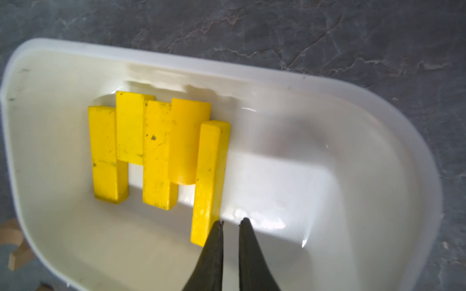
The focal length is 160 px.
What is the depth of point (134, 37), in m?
0.151
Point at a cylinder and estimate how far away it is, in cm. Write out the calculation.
Position in the image: (188, 141)
Opposite edges: (186, 184), (191, 100)
Span in pixels = sqrt((191 - 186)**2 + (184 - 100)**2) = 84 px
Actual span ~ 6.0 cm
Distance = focal length * actual span / span in pixels = 160 * 6.0 / 84 = 11.4 cm
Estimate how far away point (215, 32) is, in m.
0.131
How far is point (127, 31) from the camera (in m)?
0.152
